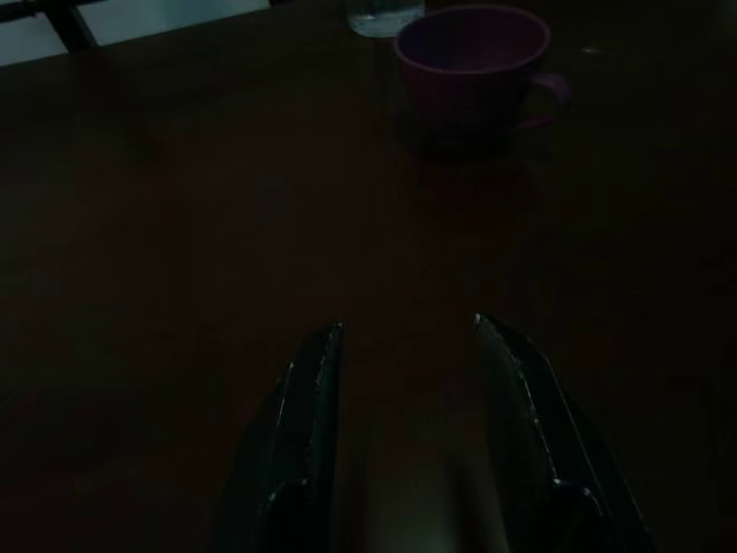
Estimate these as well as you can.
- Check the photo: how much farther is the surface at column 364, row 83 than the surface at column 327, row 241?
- 12.1cm
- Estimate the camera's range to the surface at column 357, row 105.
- 37.8cm
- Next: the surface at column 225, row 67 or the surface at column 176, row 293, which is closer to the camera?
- the surface at column 176, row 293
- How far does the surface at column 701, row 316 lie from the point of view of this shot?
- 20.8cm
